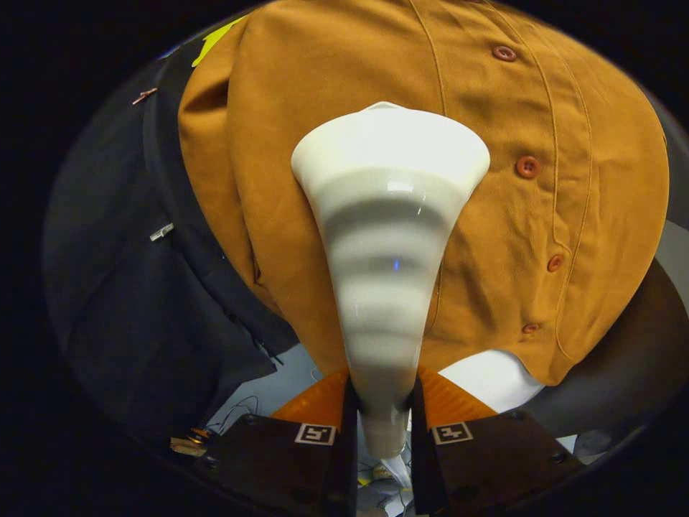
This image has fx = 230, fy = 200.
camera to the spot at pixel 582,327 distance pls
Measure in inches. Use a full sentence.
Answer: The range from the camera to the spot at pixel 582,327 is 5 inches.
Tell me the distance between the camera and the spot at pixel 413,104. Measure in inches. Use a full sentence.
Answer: The image puts the spot at pixel 413,104 at a depth of 4 inches.
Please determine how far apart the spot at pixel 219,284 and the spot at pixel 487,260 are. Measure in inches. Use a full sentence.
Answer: In the real scene, the spot at pixel 219,284 and the spot at pixel 487,260 are separated by 37 inches, point to point.
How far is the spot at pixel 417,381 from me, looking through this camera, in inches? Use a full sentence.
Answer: From the lens, the spot at pixel 417,381 is about 4 inches away.
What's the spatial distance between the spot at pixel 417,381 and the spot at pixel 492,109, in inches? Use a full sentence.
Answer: distance from the spot at pixel 417,381 to the spot at pixel 492,109 is roughly 7 inches
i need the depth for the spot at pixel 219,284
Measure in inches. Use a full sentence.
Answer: Seen from the camera, the spot at pixel 219,284 lies at a depth of 34 inches.
